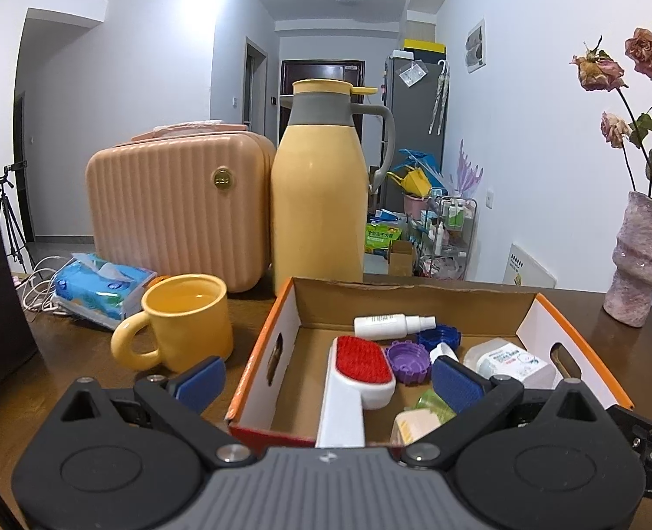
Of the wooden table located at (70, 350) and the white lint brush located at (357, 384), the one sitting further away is the wooden table.
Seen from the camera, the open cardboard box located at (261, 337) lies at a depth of 26.3 cm.
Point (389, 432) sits 25.2 cm from the camera.
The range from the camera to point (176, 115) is 232.5 cm.
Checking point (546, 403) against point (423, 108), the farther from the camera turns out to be point (423, 108).
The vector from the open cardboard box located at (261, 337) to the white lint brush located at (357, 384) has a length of 9.0 cm.
